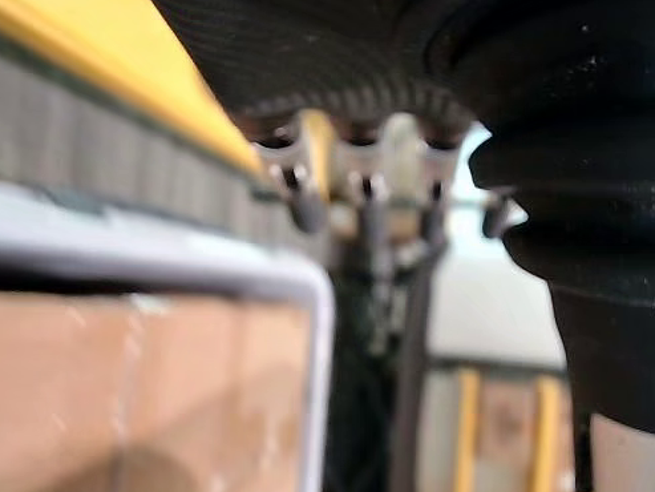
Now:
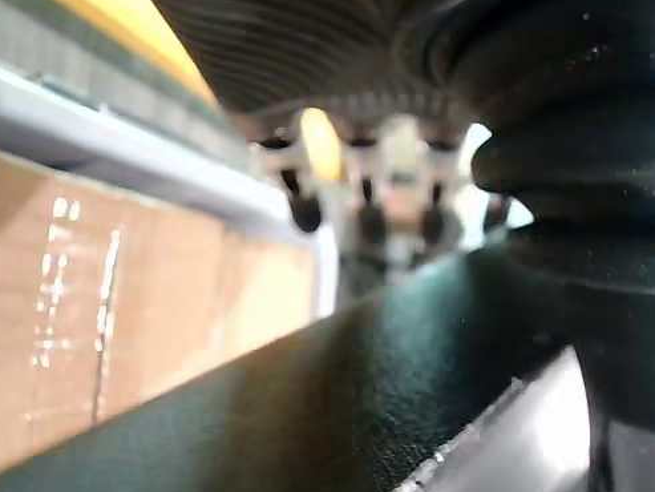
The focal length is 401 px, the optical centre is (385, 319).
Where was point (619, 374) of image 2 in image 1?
on the gripper
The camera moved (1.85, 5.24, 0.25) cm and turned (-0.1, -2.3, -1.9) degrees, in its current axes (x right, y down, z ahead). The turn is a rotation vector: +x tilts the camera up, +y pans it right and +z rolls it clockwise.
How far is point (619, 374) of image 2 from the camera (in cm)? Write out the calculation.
Same point in image 1: it moves with the camera, so can't triangulate
Depth by eye ≈ 7.2 cm
